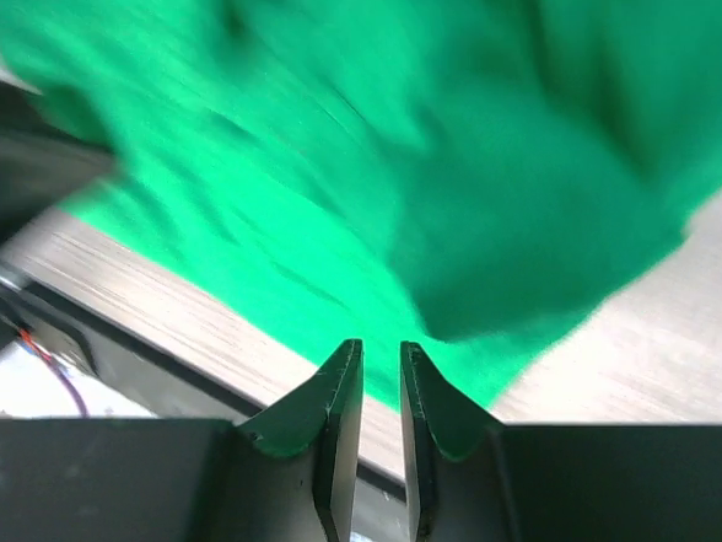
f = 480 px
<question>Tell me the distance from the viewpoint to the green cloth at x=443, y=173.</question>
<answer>about 6.0 inches</answer>
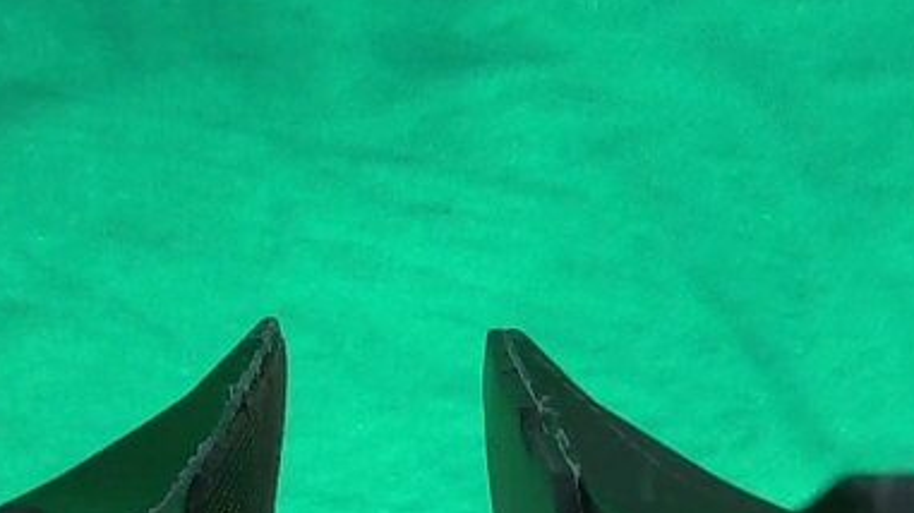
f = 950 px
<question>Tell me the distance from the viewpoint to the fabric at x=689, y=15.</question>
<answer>about 7.6 inches</answer>
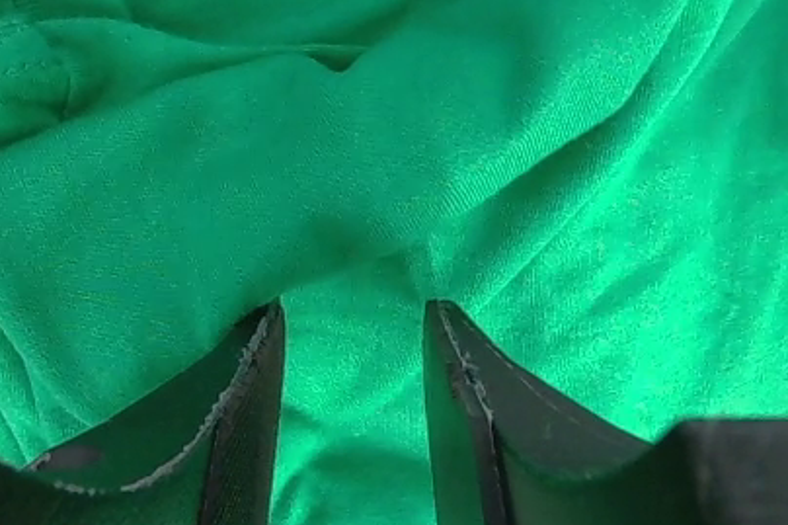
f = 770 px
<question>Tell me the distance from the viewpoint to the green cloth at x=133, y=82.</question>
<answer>about 5.3 inches</answer>
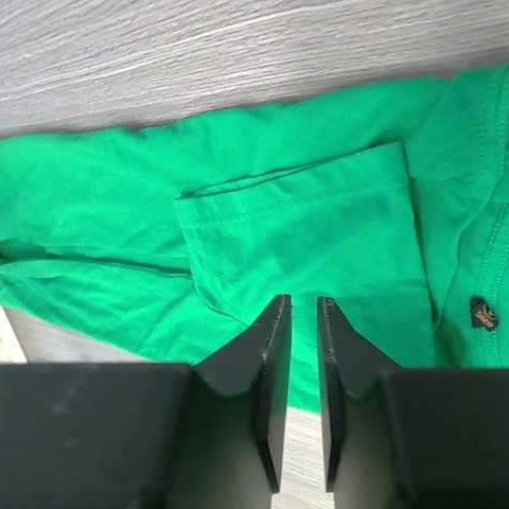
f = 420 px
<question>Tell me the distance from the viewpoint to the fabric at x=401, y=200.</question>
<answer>about 8.4 inches</answer>
